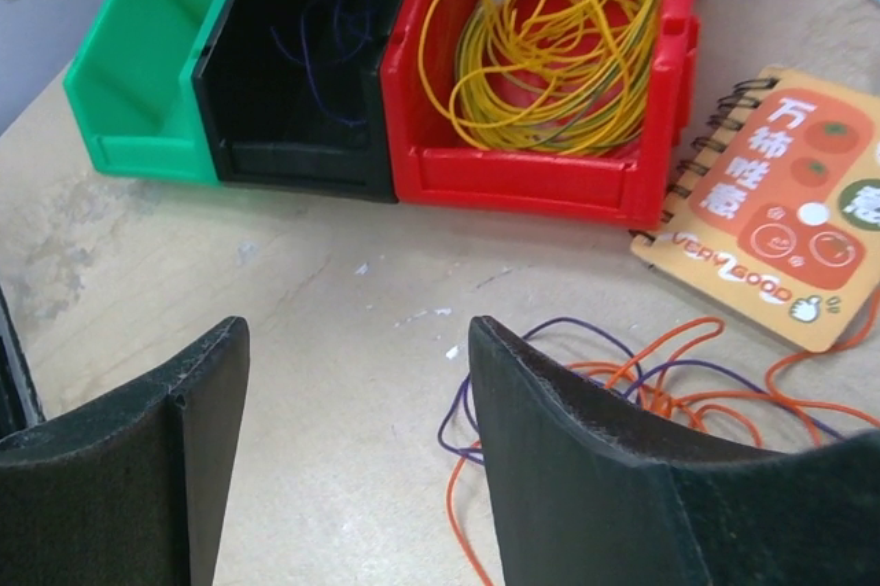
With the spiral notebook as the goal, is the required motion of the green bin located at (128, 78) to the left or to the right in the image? right
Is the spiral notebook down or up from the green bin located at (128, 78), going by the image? down
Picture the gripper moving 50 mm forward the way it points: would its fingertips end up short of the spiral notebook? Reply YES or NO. YES
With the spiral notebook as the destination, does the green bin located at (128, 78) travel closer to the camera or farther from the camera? closer
